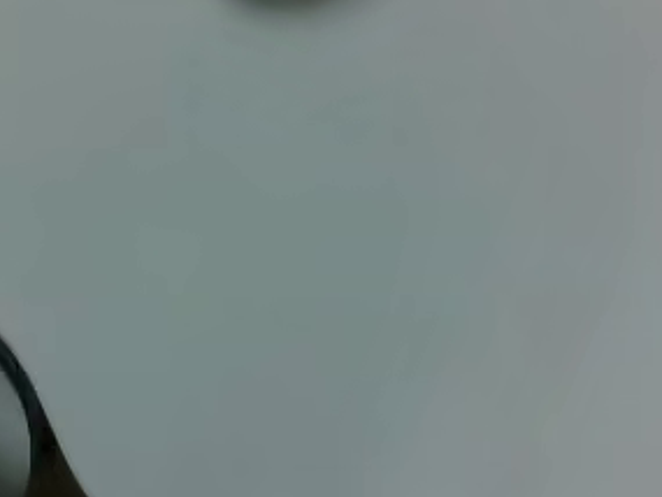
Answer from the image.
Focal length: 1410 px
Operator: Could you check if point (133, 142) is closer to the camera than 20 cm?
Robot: Nope.
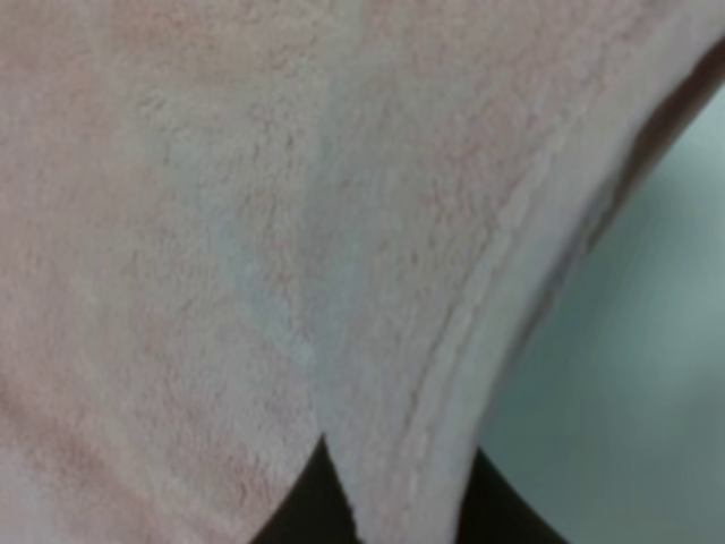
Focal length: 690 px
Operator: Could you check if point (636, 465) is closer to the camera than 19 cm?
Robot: Nope.
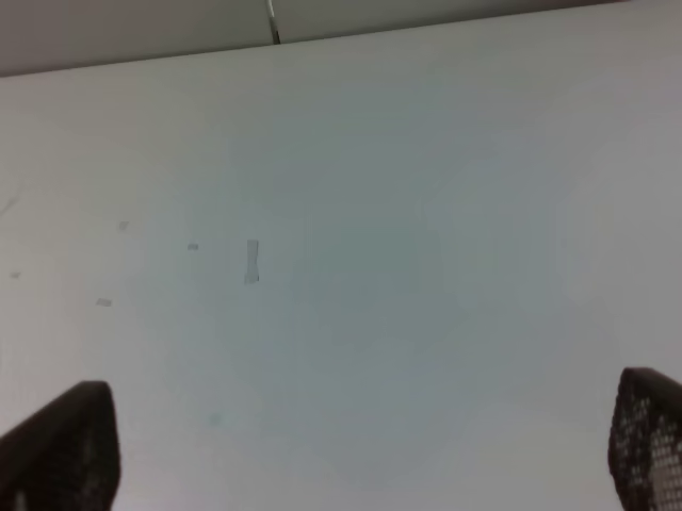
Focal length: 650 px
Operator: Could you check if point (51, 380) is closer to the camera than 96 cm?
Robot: Yep.
